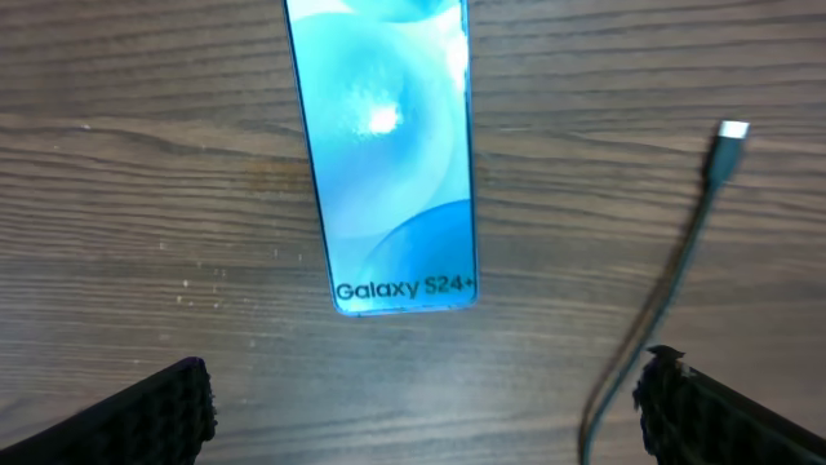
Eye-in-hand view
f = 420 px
lateral and vertical end effector move to the phone near (380, 49) (inches):
left 0.6, up 2.5
the phone near (380, 49) forward distance from tips along the tool axis (inches):
4.8
